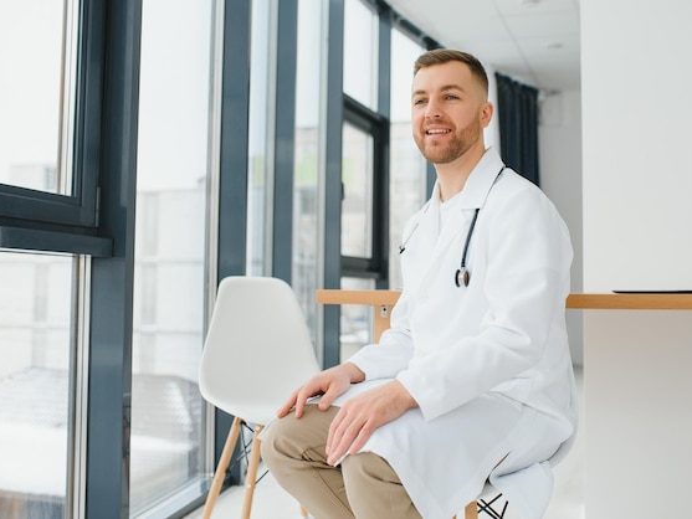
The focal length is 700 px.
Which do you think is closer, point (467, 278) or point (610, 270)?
point (467, 278)

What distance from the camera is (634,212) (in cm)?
221

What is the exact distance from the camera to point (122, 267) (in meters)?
1.86

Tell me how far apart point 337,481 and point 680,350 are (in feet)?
4.59

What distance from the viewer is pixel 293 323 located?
2.20 metres

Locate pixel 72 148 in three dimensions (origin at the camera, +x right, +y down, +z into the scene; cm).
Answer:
(-71, -29, 184)

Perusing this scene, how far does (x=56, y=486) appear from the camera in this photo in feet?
6.11

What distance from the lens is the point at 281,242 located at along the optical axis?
311cm

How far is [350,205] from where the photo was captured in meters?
4.40

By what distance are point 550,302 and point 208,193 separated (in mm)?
1746

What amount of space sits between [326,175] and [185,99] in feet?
4.04

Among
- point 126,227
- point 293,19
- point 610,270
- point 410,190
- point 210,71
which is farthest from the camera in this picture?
point 410,190

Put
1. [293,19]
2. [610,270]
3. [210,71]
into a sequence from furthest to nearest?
[293,19]
[210,71]
[610,270]

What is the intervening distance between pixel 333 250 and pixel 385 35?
5.73 feet

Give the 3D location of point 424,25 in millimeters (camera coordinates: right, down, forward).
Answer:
(552, -1649, 4930)

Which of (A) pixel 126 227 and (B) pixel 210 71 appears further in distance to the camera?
(B) pixel 210 71

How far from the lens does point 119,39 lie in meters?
1.90

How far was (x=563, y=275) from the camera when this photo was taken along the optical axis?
1.24 meters

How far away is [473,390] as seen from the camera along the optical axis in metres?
1.11

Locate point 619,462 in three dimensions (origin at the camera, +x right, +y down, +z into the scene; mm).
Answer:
(862, 641, 2194)

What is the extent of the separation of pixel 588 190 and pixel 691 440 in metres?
0.83

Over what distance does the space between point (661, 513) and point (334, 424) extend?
1542 mm

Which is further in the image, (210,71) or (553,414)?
(210,71)
